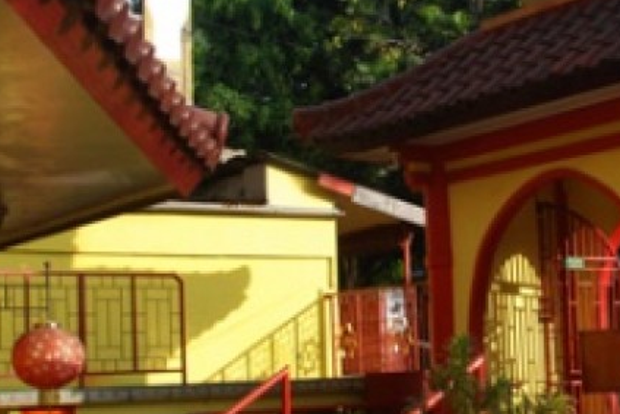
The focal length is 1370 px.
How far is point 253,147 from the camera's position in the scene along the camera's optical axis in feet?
94.9

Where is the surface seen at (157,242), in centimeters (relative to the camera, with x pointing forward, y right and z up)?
(1733, -188, -43)

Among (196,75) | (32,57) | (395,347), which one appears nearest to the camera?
(32,57)

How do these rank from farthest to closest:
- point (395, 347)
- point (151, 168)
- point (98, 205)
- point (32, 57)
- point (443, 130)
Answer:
point (395, 347) > point (443, 130) > point (98, 205) > point (151, 168) > point (32, 57)

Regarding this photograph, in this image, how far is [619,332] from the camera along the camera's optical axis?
8463 mm

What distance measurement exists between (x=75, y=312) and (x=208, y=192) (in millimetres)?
2982

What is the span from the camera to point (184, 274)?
57.5ft

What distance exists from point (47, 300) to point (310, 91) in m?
16.1

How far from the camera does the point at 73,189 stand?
805cm

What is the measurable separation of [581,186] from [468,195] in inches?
76.0

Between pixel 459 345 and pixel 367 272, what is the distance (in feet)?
67.8

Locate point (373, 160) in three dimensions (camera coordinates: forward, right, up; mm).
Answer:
(16410, 762, 561)

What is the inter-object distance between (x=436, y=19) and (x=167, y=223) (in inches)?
540

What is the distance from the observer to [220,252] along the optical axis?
17.6 meters

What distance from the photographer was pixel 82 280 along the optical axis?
15.1 metres

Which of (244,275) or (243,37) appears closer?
(244,275)

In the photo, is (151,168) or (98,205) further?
(98,205)

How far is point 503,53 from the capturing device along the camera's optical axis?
1372cm

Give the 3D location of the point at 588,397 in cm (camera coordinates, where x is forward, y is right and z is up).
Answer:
(1432, 294, -201)

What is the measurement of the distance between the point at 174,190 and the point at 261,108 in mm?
20966

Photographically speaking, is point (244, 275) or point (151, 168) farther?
point (244, 275)

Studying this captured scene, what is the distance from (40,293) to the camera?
648 inches

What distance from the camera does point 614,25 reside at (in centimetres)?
1217
